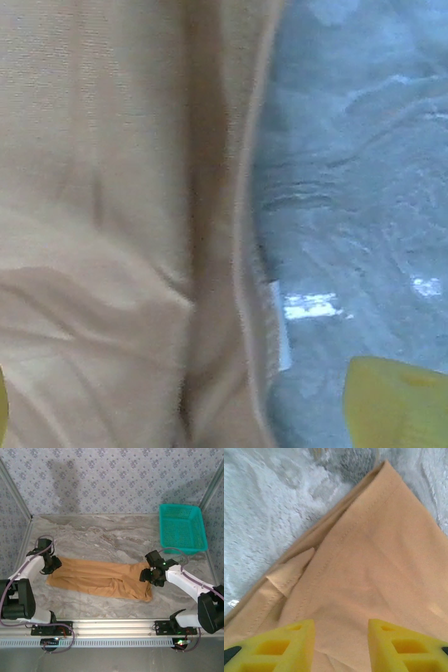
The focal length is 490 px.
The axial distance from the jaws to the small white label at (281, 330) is 3.8 centimeters.
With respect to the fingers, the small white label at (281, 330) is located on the right.
